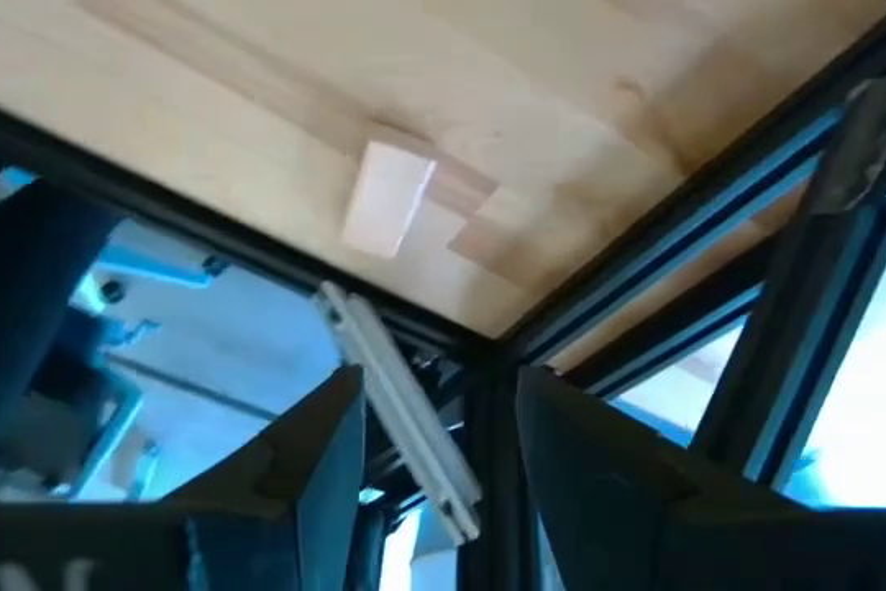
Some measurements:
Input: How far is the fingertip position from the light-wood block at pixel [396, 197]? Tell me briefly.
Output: 14.5 cm in a straight line.
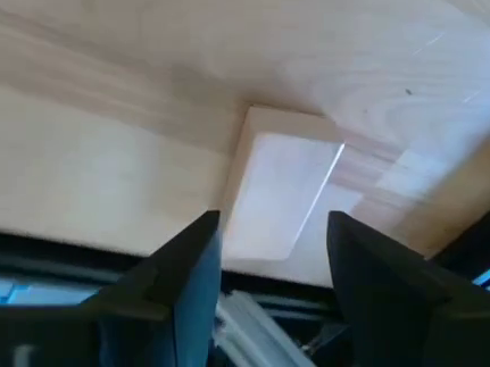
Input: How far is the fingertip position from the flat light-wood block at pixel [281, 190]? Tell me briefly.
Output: 2.2 cm in a straight line.
